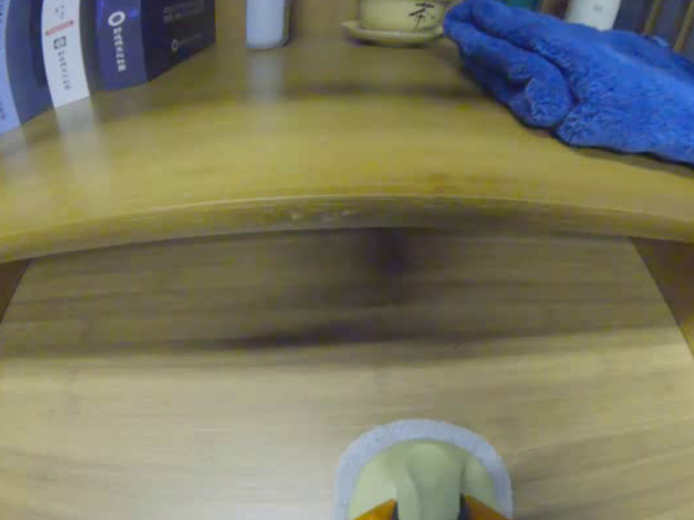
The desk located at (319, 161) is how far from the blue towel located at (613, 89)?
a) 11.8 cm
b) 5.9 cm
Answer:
a
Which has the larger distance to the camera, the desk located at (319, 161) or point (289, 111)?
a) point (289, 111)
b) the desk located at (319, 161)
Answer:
a
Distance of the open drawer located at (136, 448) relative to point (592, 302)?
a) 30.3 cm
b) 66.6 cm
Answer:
a
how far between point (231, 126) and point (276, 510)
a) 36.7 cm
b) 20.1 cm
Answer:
b
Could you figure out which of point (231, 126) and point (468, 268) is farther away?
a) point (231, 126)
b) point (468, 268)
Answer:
b
